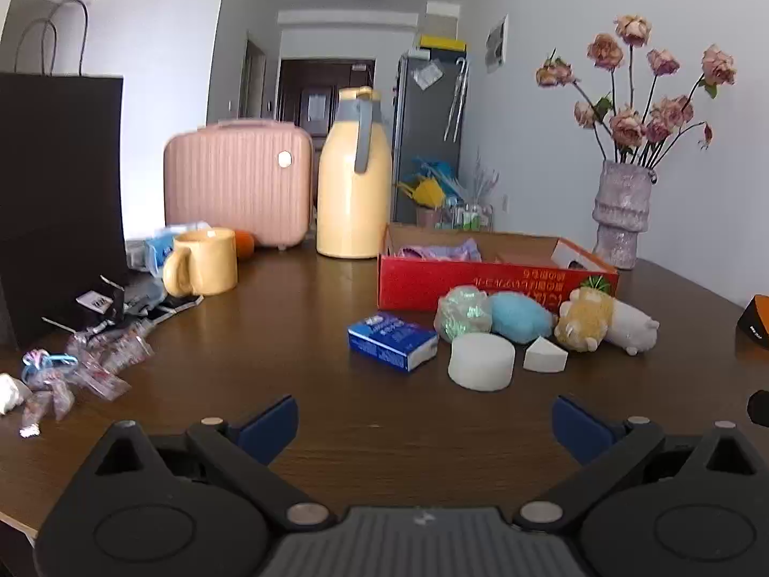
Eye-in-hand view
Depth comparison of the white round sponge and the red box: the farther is the red box.
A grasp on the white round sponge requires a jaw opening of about 5.6 cm.
